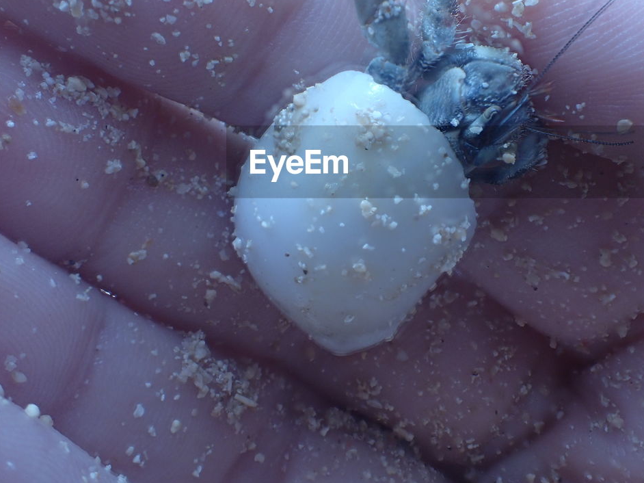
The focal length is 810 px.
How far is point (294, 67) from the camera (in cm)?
5.6
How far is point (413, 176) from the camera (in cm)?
5.0
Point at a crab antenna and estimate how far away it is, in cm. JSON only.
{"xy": [575, 138], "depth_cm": 5.3}
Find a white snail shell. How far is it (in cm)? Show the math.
Pixel: (354, 212)
Edges: (330, 349), (372, 81)
Span in the image = √((372 - 330)² + (349 - 81)²) = 271 px
Real span ≈ 1.7 cm
Depth = focal length × real span / span in the image = 810 × 1.7 / 271 = 5.1 cm
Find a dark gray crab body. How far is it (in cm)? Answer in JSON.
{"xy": [442, 60], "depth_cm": 5.4}
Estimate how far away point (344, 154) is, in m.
0.050
